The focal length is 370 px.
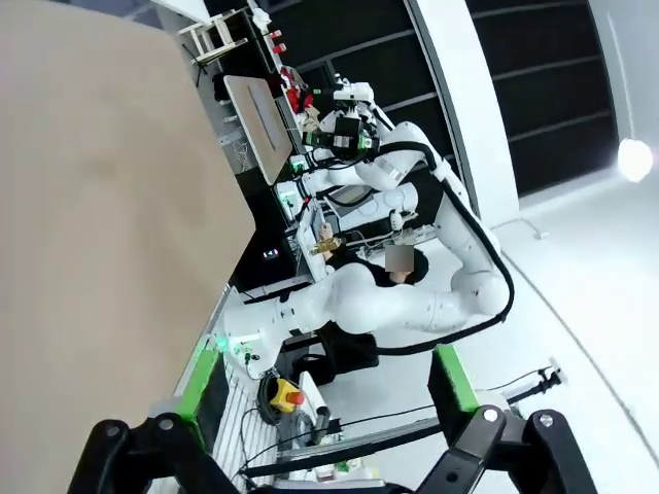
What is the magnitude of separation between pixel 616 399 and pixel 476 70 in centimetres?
388.9

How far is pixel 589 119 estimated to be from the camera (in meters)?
4.251

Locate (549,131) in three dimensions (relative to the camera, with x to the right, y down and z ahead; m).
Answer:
(3.080, -1.707, 4.374)

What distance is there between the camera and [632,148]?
7.119 ft

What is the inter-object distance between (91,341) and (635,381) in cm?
320.2

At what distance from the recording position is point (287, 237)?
6.833 ft

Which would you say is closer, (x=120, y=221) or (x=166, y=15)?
(x=120, y=221)

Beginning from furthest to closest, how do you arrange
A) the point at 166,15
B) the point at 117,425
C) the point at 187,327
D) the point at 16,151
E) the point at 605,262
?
the point at 605,262 → the point at 166,15 → the point at 187,327 → the point at 16,151 → the point at 117,425

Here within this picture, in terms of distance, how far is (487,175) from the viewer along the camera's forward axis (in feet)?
15.003

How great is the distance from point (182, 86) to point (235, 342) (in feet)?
2.093

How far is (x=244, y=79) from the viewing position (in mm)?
1979

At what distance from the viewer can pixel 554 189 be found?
15.356 feet

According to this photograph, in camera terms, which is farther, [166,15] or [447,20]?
[447,20]

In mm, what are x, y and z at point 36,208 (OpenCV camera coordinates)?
(-303, -47, 302)

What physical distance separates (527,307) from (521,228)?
1611 mm

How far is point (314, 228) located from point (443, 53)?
10.154ft

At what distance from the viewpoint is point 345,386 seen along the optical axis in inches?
129.27

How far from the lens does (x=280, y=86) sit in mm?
3540

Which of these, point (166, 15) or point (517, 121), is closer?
point (166, 15)

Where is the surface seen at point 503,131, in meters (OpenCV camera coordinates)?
(2.271, -1.592, 4.310)

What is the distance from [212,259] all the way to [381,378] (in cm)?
283.7

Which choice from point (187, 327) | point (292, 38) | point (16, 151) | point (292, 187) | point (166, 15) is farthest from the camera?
point (292, 38)

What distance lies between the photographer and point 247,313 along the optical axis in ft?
3.007
